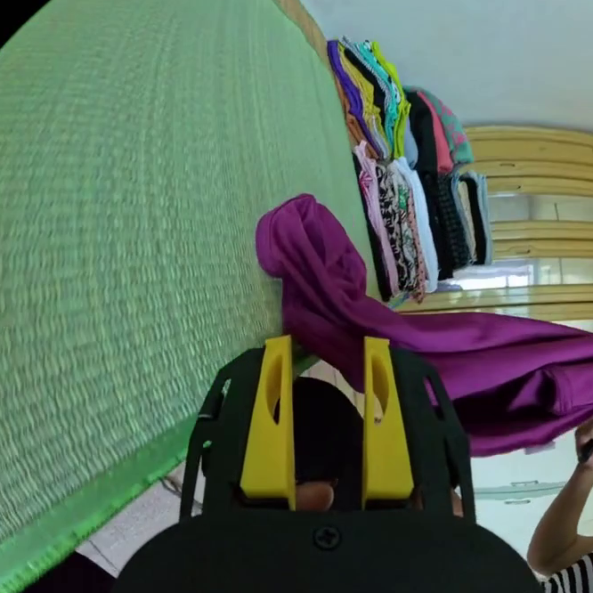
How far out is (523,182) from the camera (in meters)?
0.89

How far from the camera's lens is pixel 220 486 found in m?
0.06

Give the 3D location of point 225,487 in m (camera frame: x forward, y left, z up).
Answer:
(0.055, 0.021, -0.051)

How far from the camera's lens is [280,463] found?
0.200 ft

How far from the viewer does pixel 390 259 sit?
0.60 m

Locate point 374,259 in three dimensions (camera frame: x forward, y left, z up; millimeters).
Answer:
(618, -193, 98)

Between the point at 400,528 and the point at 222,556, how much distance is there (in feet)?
0.13

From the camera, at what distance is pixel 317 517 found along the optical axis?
4.1 centimetres

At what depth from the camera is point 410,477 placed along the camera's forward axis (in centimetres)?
5.2

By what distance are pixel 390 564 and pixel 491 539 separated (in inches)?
1.06

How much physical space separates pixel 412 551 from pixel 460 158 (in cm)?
117.3

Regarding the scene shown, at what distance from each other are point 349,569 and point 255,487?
3.4 cm

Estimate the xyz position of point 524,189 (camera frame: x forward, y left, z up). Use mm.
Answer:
(896, -1113, 628)

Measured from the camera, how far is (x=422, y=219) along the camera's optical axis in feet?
1.86

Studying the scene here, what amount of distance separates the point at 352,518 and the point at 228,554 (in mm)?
30

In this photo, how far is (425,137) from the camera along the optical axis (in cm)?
79.9

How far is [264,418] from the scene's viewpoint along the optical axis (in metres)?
0.08

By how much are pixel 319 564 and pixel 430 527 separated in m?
0.03
